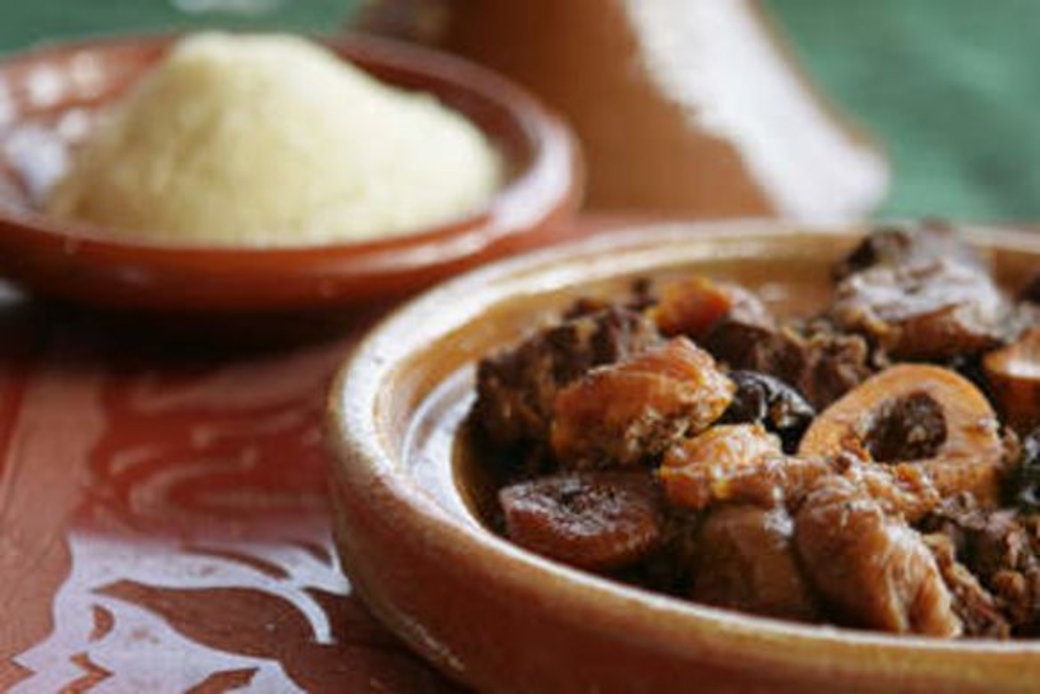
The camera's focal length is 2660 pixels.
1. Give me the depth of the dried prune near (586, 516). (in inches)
Around 22.0 inches
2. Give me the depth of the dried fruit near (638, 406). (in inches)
Around 22.4 inches
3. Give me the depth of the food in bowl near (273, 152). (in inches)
Around 32.2 inches
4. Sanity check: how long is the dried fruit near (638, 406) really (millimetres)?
Around 39 millimetres
